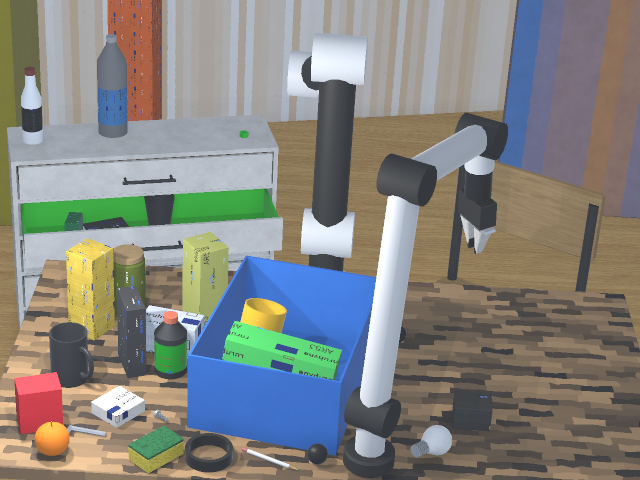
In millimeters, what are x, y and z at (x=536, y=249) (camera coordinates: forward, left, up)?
(5360, -775, -34)

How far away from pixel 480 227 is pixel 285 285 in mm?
475

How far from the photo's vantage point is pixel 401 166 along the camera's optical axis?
259.8cm

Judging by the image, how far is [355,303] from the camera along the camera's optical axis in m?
3.181

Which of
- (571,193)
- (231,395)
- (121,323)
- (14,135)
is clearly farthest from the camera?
(14,135)

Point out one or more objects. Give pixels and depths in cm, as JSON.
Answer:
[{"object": "sponge", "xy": [156, 449], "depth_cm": 281.0}]

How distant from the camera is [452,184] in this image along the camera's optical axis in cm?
577.2

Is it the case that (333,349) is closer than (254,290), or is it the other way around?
(333,349)

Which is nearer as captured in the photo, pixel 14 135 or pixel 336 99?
pixel 336 99

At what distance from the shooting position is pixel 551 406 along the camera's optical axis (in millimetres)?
3061

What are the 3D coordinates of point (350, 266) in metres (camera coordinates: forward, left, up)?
(5.187, -0.106, -0.092)

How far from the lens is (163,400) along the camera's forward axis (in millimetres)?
3010

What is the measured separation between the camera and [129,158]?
14.541ft

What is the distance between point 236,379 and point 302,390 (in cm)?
13.0

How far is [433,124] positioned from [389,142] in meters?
0.272

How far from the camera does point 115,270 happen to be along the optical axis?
3219 millimetres

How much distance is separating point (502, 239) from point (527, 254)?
128mm

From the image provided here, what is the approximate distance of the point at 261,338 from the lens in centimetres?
290.9
